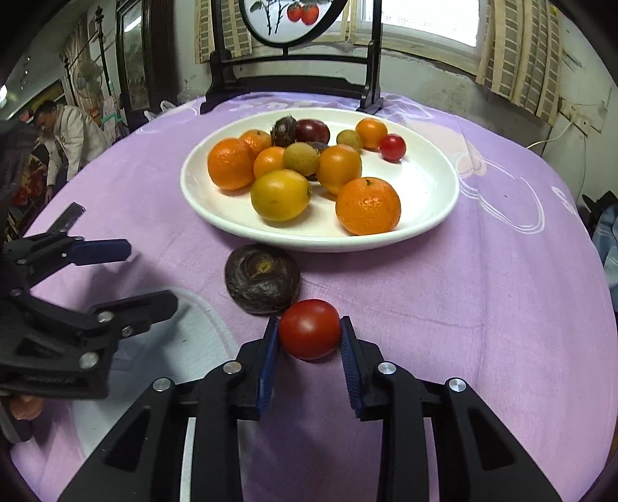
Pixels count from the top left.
(1) The surface at (296,440) and the surface at (235,90): which of them is farther from the lens?
Solution: surface at (235,90)
(2) closest to cam between the surface at (371,170) and the surface at (221,324)?
Solution: surface at (221,324)
(3) What's the camera's distance to the surface at (454,254), in inches?
Solution: 6.2
(4) What distance is there between the surface at (454,254) and the surface at (296,440), in inches?
Solution: 6.4
(5) Which of these is closer to the viewer: the surface at (178,99) or the surface at (492,400)?
Solution: surface at (492,400)
(6) Judging from the image, how far is the surface at (221,324) from the surface at (178,99), in inches?
Solution: 64.7
